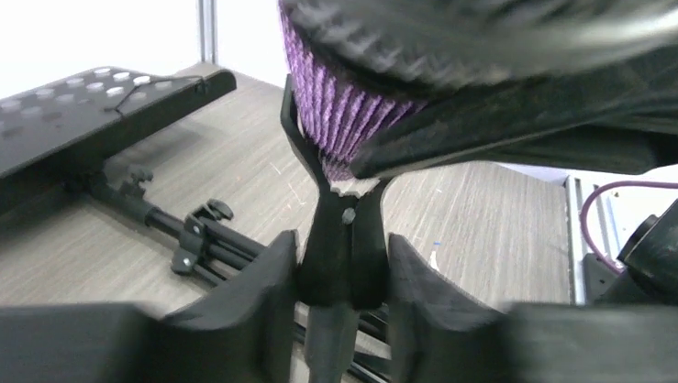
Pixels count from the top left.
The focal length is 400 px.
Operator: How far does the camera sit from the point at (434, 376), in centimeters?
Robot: Roughly 6.1 cm.
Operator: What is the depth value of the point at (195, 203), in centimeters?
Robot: Estimated at 45.0 cm.
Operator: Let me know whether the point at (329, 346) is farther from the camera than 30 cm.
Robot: no
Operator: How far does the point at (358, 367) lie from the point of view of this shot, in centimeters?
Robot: About 30.6 cm from the camera.
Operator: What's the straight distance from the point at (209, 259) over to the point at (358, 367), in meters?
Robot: 0.160 m or so.
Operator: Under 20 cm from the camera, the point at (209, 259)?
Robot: no
